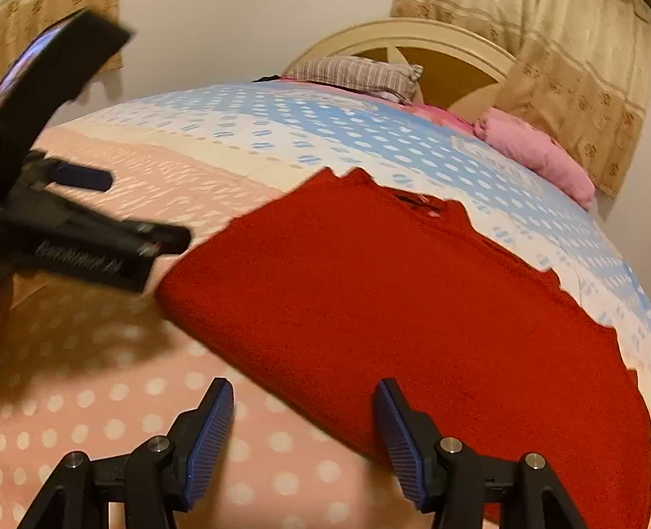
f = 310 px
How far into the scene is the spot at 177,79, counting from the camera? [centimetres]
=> 152.9 centimetres.
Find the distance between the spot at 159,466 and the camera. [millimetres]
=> 56 millimetres.
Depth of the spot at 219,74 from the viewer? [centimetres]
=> 180.1 centimetres.
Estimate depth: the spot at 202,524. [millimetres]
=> 76 millimetres.
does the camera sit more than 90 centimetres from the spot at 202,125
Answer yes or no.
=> No.
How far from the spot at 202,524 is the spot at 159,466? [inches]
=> 2.0 inches.
